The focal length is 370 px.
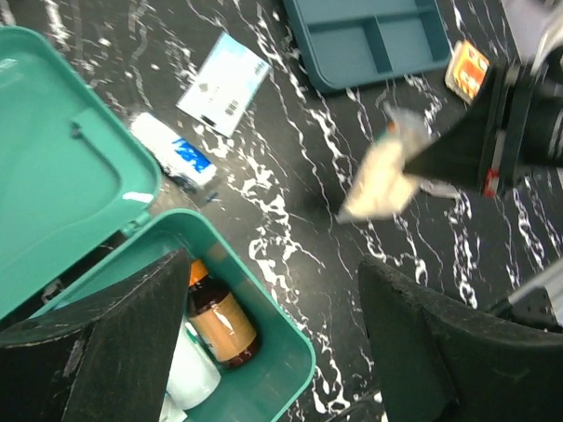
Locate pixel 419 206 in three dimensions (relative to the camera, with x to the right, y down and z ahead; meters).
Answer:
(0.178, -0.005, 0.473)

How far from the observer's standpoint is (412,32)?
49.6 centimetres

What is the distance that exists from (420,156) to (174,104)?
0.242m

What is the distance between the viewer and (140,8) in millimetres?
356

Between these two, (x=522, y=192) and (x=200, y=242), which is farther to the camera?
(x=522, y=192)

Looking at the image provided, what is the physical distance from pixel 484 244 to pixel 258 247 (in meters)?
0.338

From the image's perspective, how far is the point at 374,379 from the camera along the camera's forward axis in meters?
0.422

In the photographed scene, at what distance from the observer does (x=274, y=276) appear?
1.263ft

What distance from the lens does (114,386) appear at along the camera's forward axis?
8.3 cm

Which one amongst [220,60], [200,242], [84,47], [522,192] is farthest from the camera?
[522,192]

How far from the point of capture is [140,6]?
0.356m

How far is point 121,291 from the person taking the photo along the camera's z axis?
9.7 cm

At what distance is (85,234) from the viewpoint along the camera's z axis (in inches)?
8.77

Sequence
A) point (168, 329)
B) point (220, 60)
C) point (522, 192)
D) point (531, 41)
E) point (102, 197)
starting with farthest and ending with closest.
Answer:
point (531, 41) > point (522, 192) > point (220, 60) > point (102, 197) > point (168, 329)

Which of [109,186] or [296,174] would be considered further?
[296,174]

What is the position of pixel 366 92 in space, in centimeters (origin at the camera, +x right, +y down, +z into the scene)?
(10.5, -14.8, 45.6)

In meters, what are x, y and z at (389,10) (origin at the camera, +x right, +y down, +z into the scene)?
(0.143, -0.266, 0.483)

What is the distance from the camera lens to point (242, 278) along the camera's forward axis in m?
0.262

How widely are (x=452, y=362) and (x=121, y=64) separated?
0.372 m

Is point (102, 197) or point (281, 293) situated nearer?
point (102, 197)

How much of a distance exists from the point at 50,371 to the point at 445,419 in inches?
2.95

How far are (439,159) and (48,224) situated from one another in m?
0.309

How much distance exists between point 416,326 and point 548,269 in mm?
617
